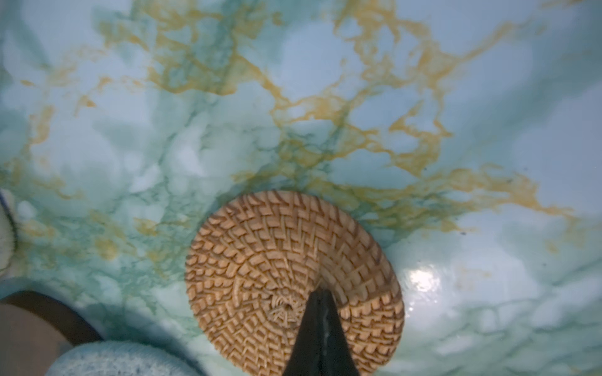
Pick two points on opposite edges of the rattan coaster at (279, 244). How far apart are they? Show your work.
True size ≈ 9.9 cm
Opposite edges: (187, 285), (397, 280)
Size in pixels = √((397 - 187)² + (285 - 280)²) = 210 px
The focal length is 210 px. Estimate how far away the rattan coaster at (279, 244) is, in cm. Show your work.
Distance from the camera = focal length · true size / size in pixels = 210 · 9.9 / 210 = 9.9 cm
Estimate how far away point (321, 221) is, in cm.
8.7
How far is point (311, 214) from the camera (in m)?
0.087
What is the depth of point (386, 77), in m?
0.074
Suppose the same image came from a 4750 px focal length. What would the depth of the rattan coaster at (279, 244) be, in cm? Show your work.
Distance from the camera = focal length · true size / size in pixels = 4750 · 9.9 / 210 = 223.9 cm
